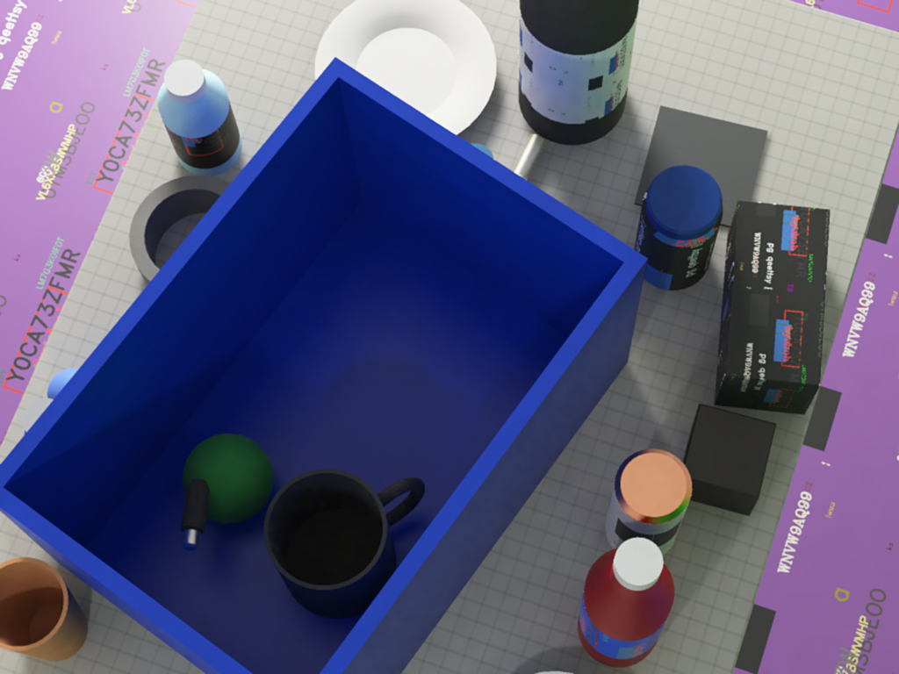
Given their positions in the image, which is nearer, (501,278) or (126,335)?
(126,335)

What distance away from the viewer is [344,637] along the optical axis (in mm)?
1359

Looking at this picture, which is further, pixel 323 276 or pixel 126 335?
pixel 323 276

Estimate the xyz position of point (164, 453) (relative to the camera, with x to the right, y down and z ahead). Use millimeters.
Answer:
(-218, 89, 1410)

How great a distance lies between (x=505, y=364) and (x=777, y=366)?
0.213 metres

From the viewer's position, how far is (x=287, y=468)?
1.403 m

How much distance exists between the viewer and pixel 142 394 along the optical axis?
1.300m

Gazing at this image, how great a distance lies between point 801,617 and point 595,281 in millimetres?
832

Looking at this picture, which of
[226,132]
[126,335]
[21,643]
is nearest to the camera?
[126,335]

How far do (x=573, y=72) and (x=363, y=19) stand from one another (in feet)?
0.760

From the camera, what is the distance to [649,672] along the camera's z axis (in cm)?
134.7

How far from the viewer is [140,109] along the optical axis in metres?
2.210

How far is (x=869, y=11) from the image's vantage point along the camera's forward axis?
7.291 feet

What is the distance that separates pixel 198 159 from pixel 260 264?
0.147m

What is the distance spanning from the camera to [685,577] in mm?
1369

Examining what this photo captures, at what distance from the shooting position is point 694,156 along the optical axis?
1.476m

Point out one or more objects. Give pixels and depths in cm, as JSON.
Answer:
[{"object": "plug", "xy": [194, 513], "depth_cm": 131.2}, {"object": "tile", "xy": [708, 152], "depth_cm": 147.7}]

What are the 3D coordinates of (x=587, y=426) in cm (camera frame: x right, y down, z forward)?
(10.6, 6.8, 140.9)
